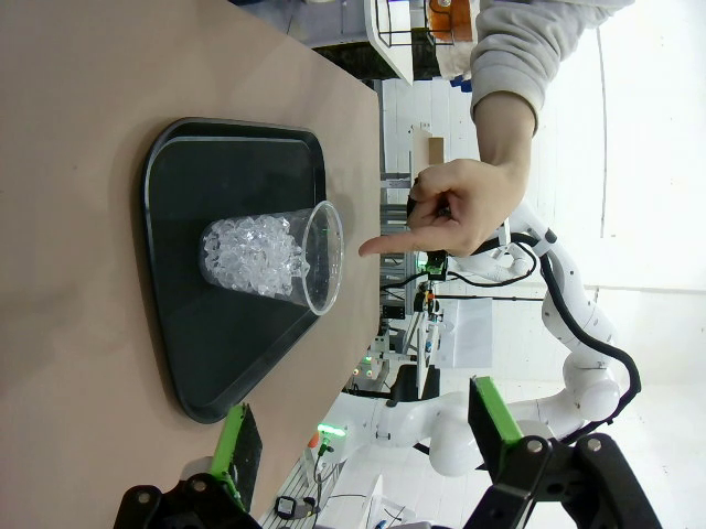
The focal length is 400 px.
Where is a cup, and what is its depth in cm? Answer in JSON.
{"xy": [282, 256], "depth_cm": 28.9}
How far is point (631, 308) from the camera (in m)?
3.101
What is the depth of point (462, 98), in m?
3.236
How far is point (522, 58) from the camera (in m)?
0.379
